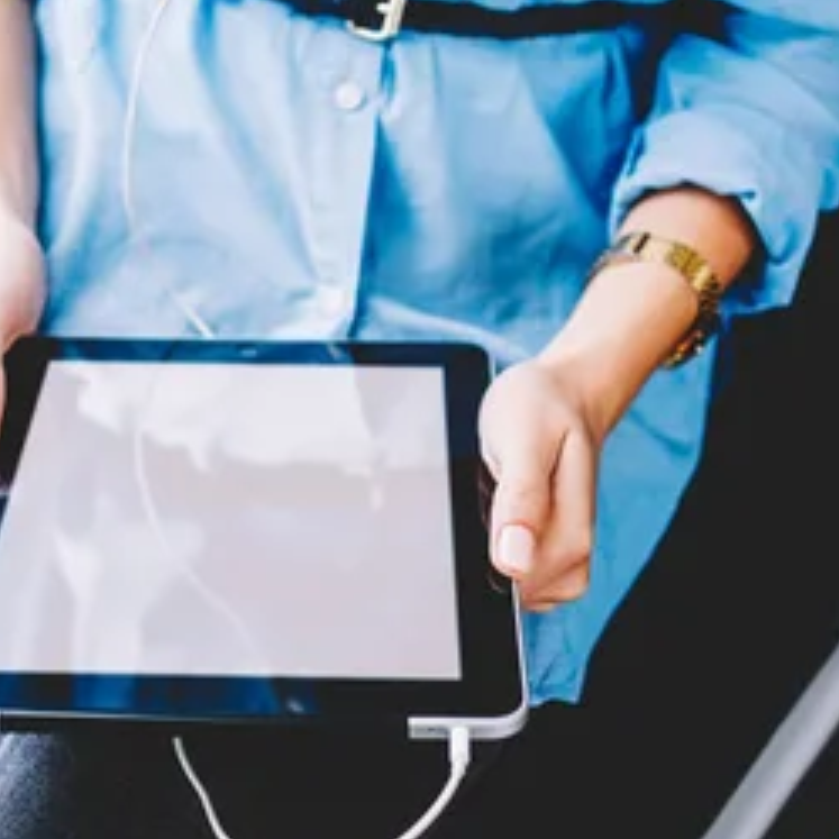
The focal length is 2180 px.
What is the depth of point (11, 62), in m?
0.901
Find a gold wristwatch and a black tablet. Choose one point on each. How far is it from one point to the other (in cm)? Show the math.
Gold wristwatch: pixel (678, 267), depth: about 81.8 cm
Black tablet: pixel (220, 547), depth: about 73.7 cm
Offset across the image: about 19.2 cm
Depth offset = 81.8 - 73.7 = 8.1 cm
Total distance = sqrt(offset across the image^2 + depth offset^2) = sqrt(19.2^2 + 8.1^2) = 20.8 cm
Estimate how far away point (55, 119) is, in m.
0.913
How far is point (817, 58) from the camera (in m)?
0.847
